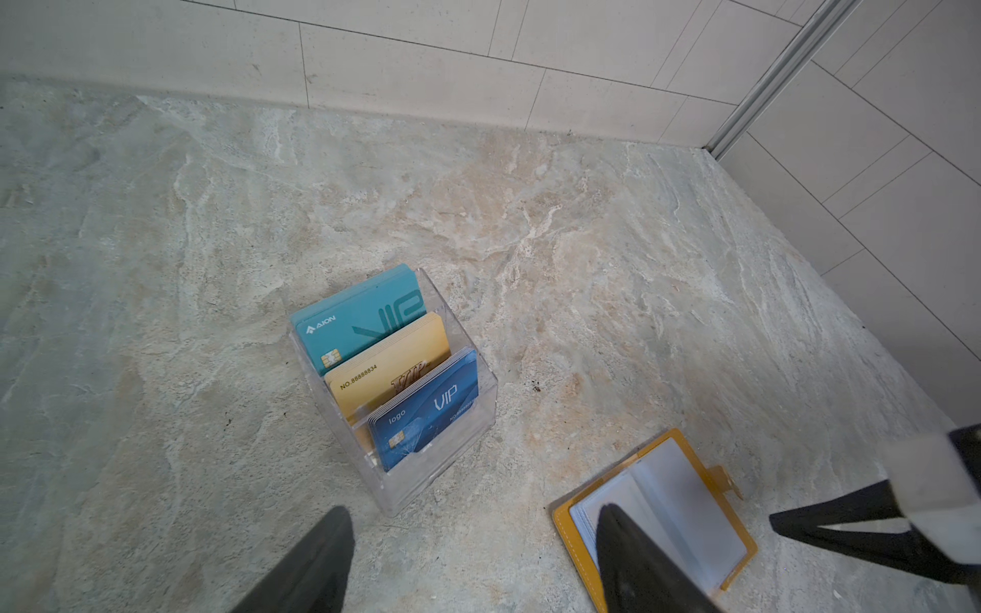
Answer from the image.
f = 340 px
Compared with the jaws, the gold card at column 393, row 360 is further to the left in the image.
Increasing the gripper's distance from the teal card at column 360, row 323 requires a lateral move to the right.
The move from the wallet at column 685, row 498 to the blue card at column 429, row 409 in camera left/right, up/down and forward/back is 213 millimeters left, 84 millimeters up and 55 millimeters back.
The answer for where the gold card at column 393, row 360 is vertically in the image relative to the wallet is up.
